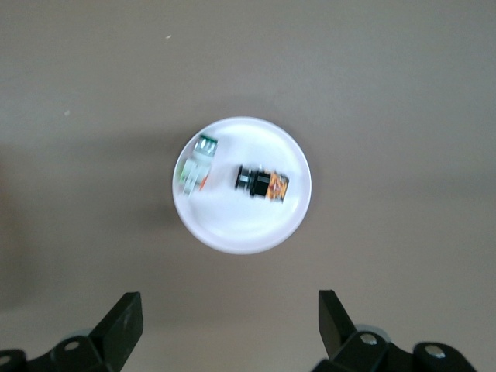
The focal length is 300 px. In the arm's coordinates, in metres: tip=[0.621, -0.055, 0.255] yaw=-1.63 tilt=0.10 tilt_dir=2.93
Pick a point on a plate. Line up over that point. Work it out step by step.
Plate: at (241, 227)
Where the gripper would land: (243, 189)
Offset right in the picture ≈ -0.004 m
Offset up in the picture ≈ -0.056 m
Picture right, in the arm's axes = (cos(yaw), sin(yaw)) = (cos(-1.63), sin(-1.63)) = (-0.059, -0.998)
Picture up, in the arm's axes = (-sin(yaw), cos(yaw)) = (0.998, -0.059)
Move = offset right × picture right + offset up × picture up = -0.004 × (-0.059, -0.998) + (-0.056) × (0.998, -0.059) = (-0.056, 0.007) m
Target = tip + move = (0.621, -0.055) + (-0.056, 0.007) = (0.565, -0.048) m
Length of the move = √((-0.056)² + 0.007²) = 0.056 m
Already lined up (within 0.02 m)? 0.056 ≥ 0.02, so no
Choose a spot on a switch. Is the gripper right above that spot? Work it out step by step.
Switch: at (198, 163)
Where the gripper would land: (243, 189)
Offset right in the picture ≈ -0.055 m
Offset up in the picture ≈ 0.042 m
Picture right, in the arm's axes = (cos(yaw), sin(yaw)) = (cos(-1.63), sin(-1.63)) = (-0.059, -0.998)
Picture up, in the arm's axes = (-sin(yaw), cos(yaw)) = (0.998, -0.059)
Move = offset right × picture right + offset up × picture up = -0.055 × (-0.059, -0.998) + 0.042 × (0.998, -0.059) = (0.045, 0.052) m
Target = tip + move = (0.621, -0.055) + (0.045, 0.052) = (0.666, -0.003) m
Length of the move = √(0.045² + 0.052²) = 0.069 m
Lined up (within 0.02 m)? 0.069 ≥ 0.02, so no
